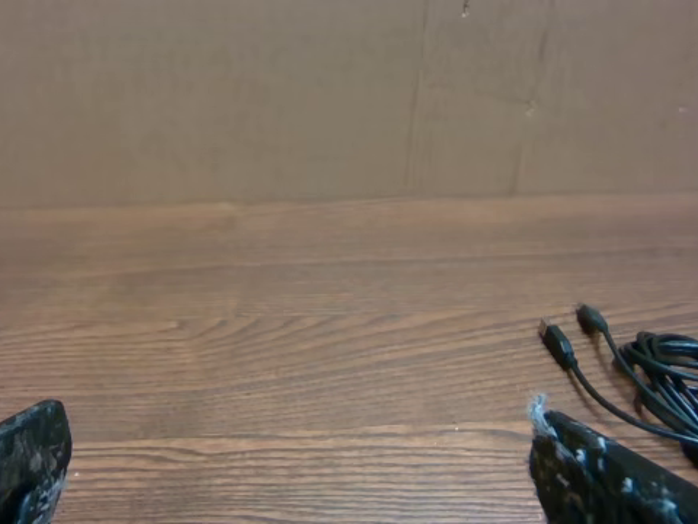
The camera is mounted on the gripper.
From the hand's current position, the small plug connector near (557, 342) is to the right.
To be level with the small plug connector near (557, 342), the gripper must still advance 0.220 meters.
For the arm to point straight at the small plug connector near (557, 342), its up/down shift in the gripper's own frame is 0.137 meters down.
